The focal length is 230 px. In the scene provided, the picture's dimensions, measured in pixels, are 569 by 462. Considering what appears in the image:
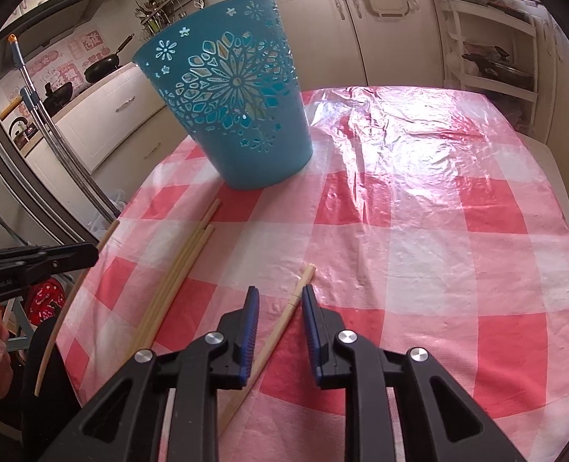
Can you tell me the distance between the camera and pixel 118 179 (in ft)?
3.168

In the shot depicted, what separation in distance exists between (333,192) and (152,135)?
1.345 meters

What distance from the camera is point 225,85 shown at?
0.427ft

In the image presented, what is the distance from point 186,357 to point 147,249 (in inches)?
7.10

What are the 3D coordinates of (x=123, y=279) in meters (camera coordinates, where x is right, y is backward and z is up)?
(-0.163, -0.192, -0.049)

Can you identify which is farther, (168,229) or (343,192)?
(168,229)

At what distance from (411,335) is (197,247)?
0.164 metres

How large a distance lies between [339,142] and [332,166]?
0.039m

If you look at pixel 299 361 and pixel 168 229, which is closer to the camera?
pixel 299 361

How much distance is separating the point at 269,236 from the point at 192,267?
2.66 inches

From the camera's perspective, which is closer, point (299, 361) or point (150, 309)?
point (299, 361)

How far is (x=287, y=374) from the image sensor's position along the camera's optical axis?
0.103m

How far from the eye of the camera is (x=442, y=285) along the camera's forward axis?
0.343ft

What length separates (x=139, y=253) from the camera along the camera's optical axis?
210 millimetres

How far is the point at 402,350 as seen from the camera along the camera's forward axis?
0.302 feet

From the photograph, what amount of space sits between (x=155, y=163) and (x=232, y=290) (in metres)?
1.335

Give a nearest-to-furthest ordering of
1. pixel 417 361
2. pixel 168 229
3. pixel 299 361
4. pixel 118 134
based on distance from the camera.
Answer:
1. pixel 417 361
2. pixel 299 361
3. pixel 168 229
4. pixel 118 134

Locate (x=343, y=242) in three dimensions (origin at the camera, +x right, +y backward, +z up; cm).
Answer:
(3.8, -14.6, -0.7)

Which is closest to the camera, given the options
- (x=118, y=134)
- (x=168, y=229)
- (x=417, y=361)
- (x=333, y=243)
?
(x=417, y=361)

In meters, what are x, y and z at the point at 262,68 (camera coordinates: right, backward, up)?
(-0.015, -0.132, 0.112)

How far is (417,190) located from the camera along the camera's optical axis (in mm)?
152

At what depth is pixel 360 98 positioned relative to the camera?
0.273m

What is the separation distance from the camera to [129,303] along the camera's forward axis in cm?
17.0
